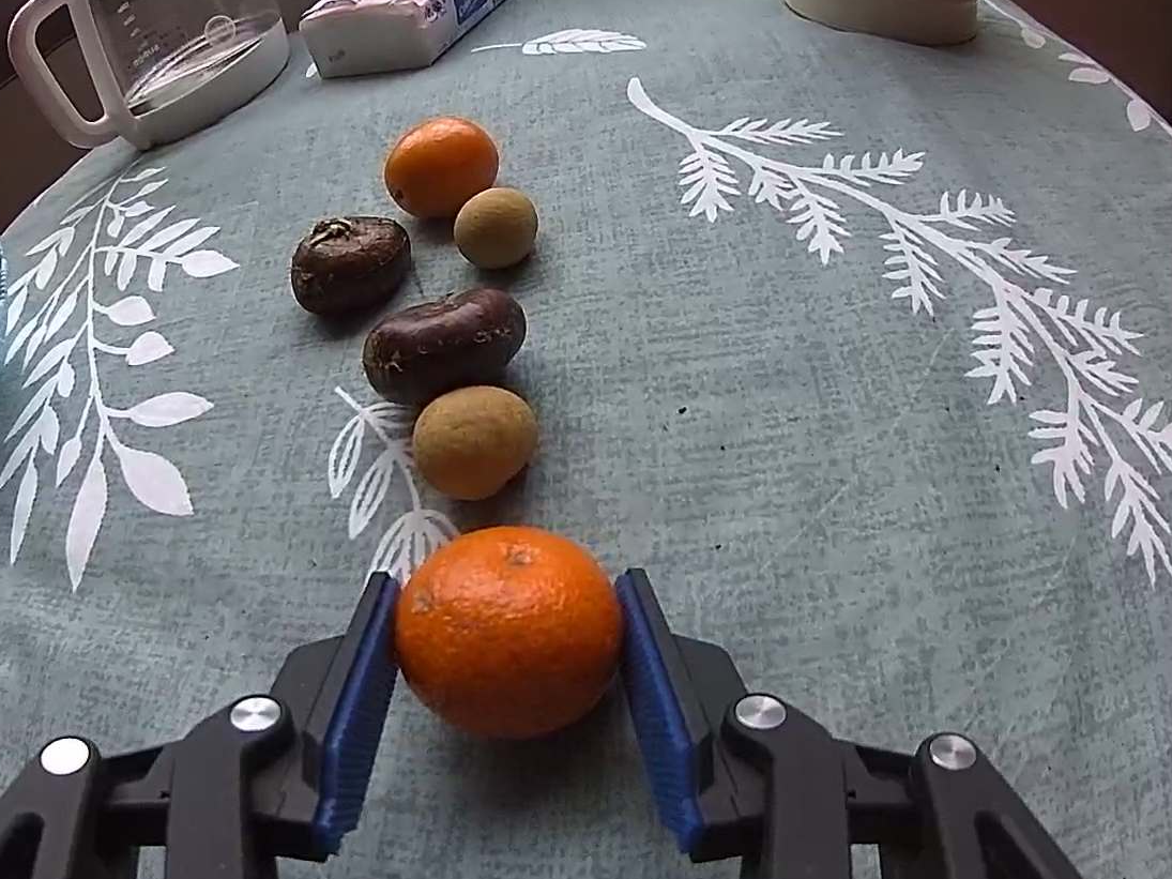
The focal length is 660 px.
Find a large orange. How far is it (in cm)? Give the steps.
Position in the image: (511, 619)
Edge pixels: (395, 632), (620, 632)
Size in pixels = 620 - 395 = 225 px
Actual size: about 3.7 cm
Depth = focal length * actual size / size in pixels = 660 * 3.7 / 225 = 10.9 cm
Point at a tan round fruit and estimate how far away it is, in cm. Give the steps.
Position in the image: (474, 435)
Edge pixels: (430, 482), (517, 395)
Size in pixels = sqrt((517 - 430)^2 + (482 - 395)^2) = 123 px
Actual size: about 2.8 cm
Depth = focal length * actual size / size in pixels = 660 * 2.8 / 123 = 15.0 cm
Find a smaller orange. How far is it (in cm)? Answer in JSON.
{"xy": [439, 165], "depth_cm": 22.2}
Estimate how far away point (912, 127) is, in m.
0.208
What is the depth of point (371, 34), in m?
0.343
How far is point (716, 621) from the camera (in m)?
0.125
